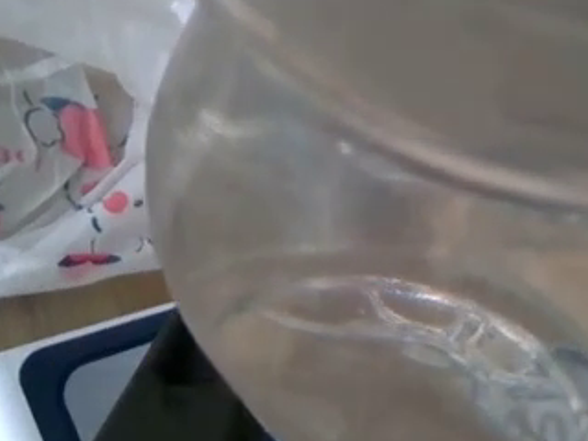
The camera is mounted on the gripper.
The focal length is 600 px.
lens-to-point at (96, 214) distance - 30 centimeters
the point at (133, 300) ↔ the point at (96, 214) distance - 7 centimeters
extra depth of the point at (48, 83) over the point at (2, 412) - 17 centimeters
